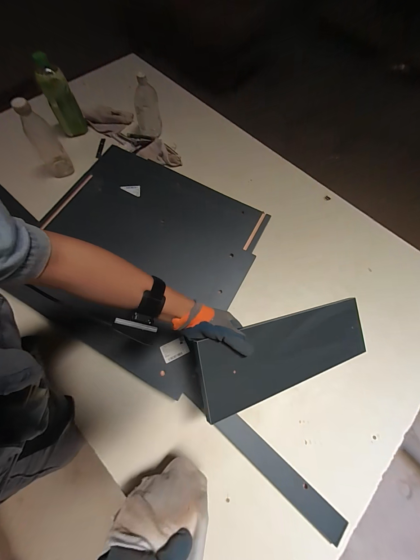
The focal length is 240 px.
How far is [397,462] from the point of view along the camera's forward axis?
114.7 centimetres

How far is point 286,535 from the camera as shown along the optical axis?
47.5 centimetres

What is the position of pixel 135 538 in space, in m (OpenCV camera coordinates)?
(-0.101, 0.353, 0.323)

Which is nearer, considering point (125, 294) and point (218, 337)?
point (125, 294)

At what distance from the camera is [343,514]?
49.0 centimetres

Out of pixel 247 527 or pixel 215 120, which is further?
pixel 215 120

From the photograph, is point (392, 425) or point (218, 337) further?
point (392, 425)

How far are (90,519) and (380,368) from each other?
1.345 meters

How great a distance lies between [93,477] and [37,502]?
22.7 centimetres

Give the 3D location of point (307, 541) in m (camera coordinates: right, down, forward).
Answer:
(0.195, 0.522, 0.471)

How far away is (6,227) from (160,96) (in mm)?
1044

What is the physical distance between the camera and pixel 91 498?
1098mm

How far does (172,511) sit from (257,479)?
22.8 centimetres

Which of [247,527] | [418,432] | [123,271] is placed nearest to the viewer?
[123,271]

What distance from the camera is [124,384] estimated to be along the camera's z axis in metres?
0.564

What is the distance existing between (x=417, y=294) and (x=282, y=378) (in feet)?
1.744

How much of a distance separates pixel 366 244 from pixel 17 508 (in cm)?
174.4

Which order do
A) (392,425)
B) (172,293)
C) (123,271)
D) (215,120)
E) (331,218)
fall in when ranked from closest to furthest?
(123,271), (172,293), (392,425), (331,218), (215,120)

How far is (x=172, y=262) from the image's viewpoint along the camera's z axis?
0.646 meters

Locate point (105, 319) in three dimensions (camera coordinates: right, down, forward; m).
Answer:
(-0.245, 0.093, 0.550)

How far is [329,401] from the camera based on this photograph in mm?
585

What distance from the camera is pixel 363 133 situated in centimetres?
129.7

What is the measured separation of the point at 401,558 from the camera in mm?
1012
